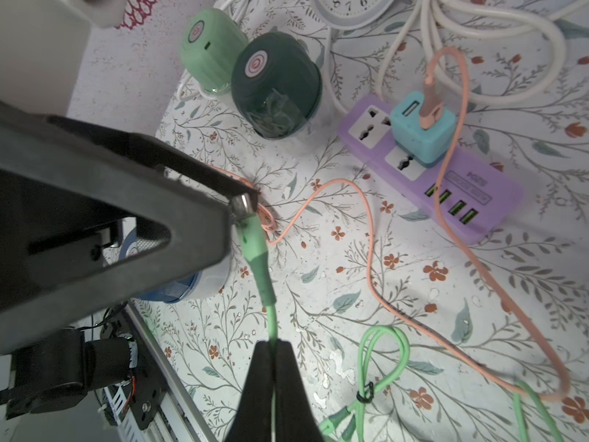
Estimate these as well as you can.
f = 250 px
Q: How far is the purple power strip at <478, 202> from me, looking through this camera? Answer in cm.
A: about 19.9 centimeters
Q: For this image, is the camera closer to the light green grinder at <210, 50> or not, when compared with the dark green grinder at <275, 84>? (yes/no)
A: no
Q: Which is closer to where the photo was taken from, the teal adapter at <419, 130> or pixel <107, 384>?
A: the teal adapter at <419, 130>
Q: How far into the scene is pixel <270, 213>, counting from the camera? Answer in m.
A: about 0.314 meters
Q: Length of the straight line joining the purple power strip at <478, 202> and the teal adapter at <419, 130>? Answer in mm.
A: about 70 millimeters
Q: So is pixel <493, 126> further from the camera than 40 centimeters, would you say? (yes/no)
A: no
